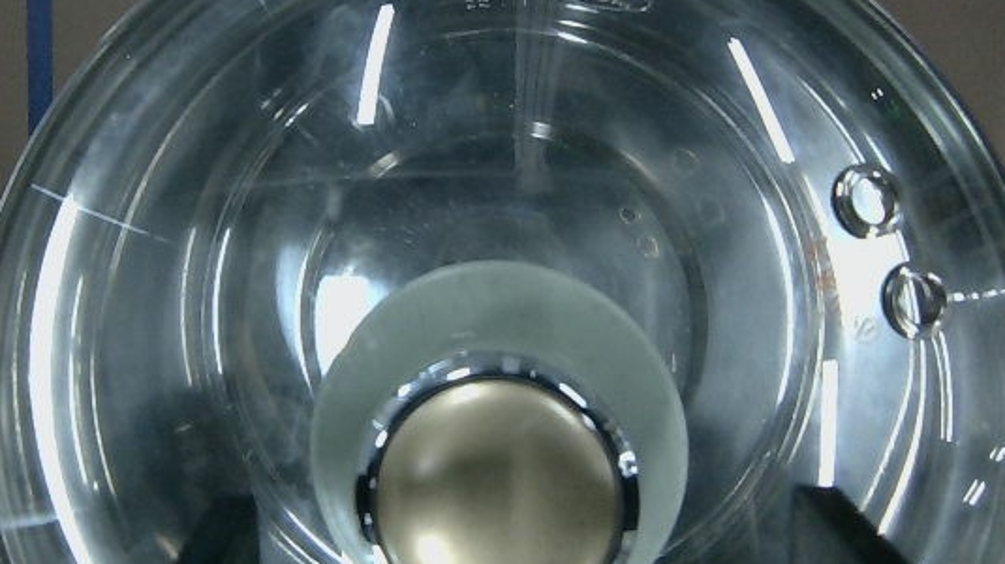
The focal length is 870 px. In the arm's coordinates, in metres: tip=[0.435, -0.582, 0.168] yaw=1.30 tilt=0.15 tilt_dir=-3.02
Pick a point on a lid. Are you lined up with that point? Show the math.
Lid: at (585, 79)
Where the gripper would land: (517, 508)
Gap right in the image ≈ 0.024 m
Gap up in the image ≈ 0.095 m
Image right, in the arm's axes = (cos(yaw), sin(yaw)) = (cos(1.30), sin(1.30)) = (0.267, 0.964)
Image up, in the arm's axes = (-sin(yaw), cos(yaw)) = (-0.964, 0.267)
Move = gap right × image right + gap up × image up = 0.024 × (0.267, 0.964) + 0.095 × (-0.964, 0.267) = (-0.085, 0.049) m
Goal = tip + move = (0.435, -0.582) + (-0.085, 0.049) = (0.350, -0.533) m
Distance to move = √((-0.085)² + 0.049²) = 0.098 m
Lined up (within 0.02 m)? 0.098 ≥ 0.02, so no
